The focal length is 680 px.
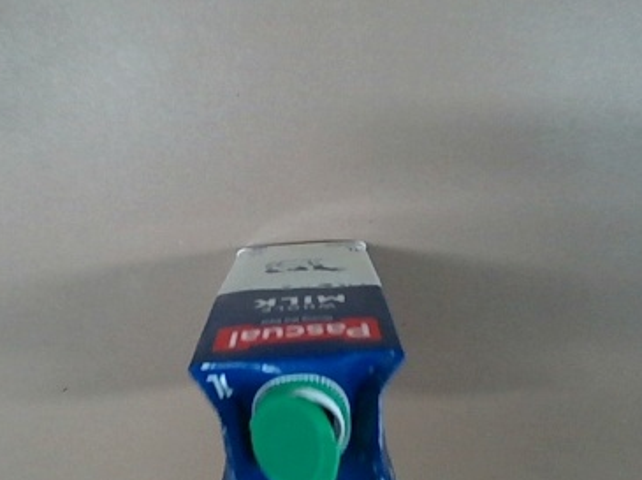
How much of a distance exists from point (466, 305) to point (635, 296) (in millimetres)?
102

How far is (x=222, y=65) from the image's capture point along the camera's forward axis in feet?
1.26

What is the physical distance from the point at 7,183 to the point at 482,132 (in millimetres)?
275

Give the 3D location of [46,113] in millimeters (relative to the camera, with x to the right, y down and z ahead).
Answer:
(-156, -72, 386)

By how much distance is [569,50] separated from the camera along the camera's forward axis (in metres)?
0.39

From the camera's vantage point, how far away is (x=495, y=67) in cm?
39.2

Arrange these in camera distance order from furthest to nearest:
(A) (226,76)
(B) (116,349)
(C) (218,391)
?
(B) (116,349)
(A) (226,76)
(C) (218,391)

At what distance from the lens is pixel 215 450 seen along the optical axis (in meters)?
0.43

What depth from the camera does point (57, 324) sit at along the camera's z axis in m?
0.41

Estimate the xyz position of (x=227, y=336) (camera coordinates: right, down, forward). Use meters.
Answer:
(-0.033, 0.035, 0.240)

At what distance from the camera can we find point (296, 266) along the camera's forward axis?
32.9 cm

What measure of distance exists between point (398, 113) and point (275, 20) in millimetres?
85

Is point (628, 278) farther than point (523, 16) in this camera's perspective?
Yes

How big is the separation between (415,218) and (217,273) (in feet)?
0.40

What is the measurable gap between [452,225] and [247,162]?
0.412 feet

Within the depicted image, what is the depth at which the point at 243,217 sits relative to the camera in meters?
0.40

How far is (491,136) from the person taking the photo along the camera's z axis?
0.40 metres

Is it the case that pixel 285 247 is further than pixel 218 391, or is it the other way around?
pixel 285 247

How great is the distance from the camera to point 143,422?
1.387 feet

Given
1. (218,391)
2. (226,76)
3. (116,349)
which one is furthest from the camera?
(116,349)

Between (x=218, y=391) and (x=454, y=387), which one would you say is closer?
(x=218, y=391)

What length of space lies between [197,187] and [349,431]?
21.8 cm

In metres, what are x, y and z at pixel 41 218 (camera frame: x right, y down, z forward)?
(-0.165, -0.012, 0.397)
